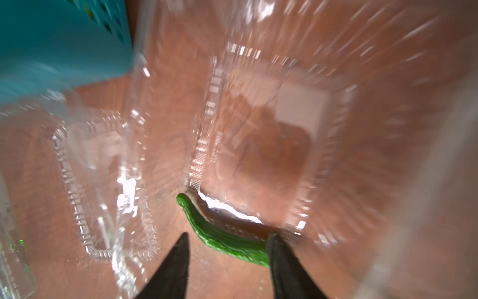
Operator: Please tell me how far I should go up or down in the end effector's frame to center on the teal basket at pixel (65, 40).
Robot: It's 3.7 inches up.
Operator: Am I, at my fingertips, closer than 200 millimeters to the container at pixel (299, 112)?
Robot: Yes
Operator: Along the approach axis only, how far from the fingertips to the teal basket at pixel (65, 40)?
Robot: Something like 1.2 inches.
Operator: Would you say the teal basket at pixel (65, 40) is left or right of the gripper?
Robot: That's left.
